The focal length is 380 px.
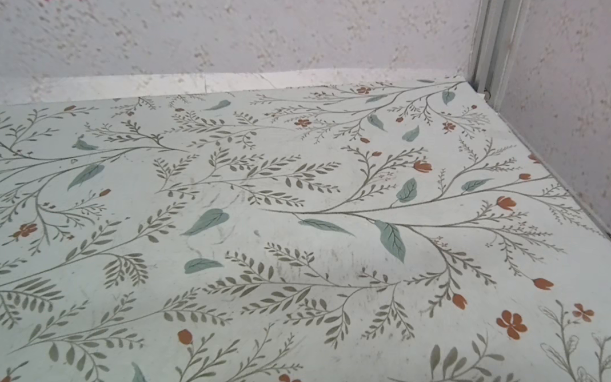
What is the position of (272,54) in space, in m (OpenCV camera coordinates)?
(-0.033, -0.147, 0.477)

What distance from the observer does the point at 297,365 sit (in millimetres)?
198

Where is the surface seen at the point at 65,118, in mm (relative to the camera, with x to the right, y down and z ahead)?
(-222, -62, 420)

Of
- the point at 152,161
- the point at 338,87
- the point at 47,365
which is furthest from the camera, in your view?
the point at 338,87

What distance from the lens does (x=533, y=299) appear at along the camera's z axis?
0.21m

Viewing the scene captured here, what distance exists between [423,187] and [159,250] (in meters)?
0.20

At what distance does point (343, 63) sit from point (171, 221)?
29.3 cm

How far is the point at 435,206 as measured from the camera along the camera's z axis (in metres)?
0.28

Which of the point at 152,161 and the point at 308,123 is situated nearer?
the point at 152,161

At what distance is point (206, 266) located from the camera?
0.842ft

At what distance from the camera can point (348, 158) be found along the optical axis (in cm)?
34.0

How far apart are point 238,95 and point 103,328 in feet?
0.90

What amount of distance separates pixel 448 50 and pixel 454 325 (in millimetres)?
384

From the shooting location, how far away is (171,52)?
1.543 feet

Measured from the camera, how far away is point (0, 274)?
0.27 meters

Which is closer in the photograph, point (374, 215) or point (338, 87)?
point (374, 215)

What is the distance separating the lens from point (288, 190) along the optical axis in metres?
0.31

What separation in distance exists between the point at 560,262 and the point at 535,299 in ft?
0.13

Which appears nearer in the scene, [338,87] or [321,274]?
[321,274]

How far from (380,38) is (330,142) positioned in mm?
184

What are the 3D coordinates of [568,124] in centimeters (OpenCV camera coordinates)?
(26.0, -6.2, 34.4)

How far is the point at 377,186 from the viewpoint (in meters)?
0.31

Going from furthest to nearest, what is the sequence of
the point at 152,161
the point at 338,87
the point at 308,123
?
the point at 338,87
the point at 308,123
the point at 152,161
